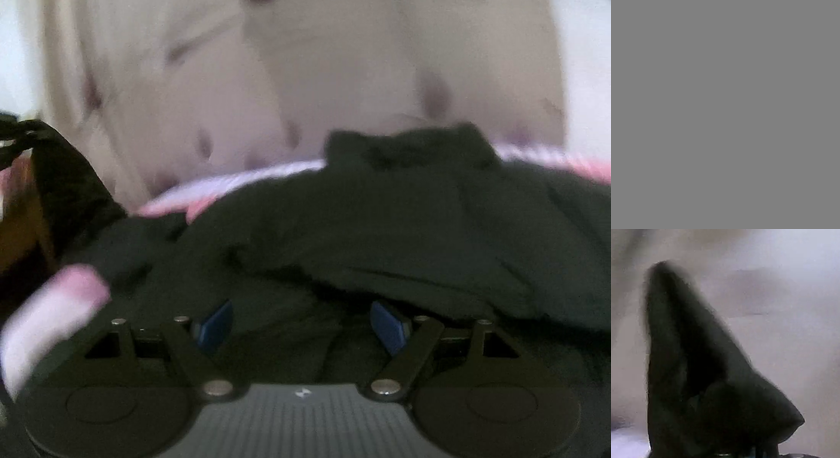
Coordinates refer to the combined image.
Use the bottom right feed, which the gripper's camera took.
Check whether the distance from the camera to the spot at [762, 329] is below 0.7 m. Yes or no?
Yes.
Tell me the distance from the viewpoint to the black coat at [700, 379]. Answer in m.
0.150 m.
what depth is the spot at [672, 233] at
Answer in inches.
17.2 in.
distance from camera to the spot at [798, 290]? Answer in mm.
472 mm.
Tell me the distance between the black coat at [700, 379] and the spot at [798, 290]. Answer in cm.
35.7 cm.
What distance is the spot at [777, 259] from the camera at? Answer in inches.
18.3 in.
